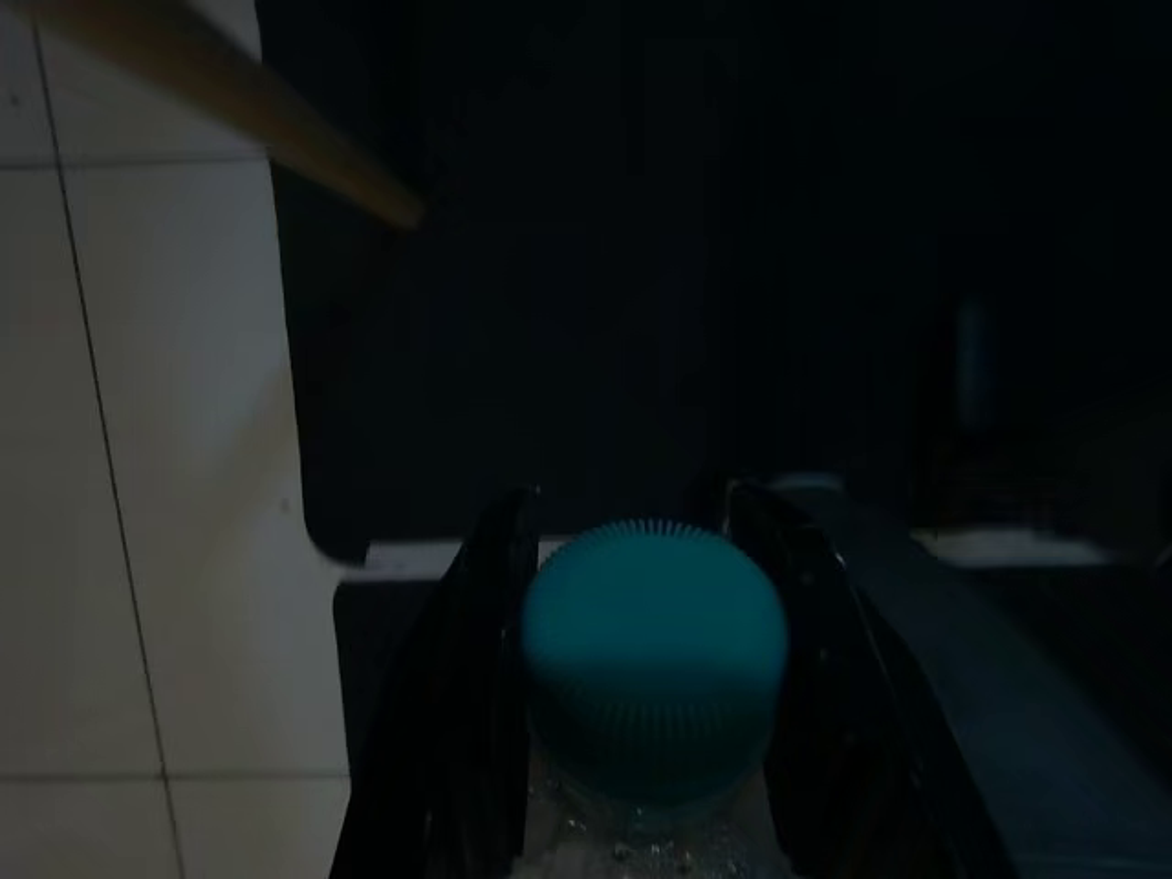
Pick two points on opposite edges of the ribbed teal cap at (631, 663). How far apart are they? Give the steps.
True size ≈ 2.5 cm
Edges: (526, 663), (784, 663)
Apparent size = 784 - 526 = 258 px
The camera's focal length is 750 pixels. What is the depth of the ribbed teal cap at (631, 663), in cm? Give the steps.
Distance = focal length · true size / apparent size = 750 · 2.5 / 258 = 7.3 cm
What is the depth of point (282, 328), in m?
0.571
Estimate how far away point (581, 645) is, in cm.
7.2
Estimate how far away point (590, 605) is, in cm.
7.5
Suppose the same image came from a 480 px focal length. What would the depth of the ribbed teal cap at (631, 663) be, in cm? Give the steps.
Distance = focal length · true size / apparent size = 480 · 2.5 / 258 = 4.7 cm
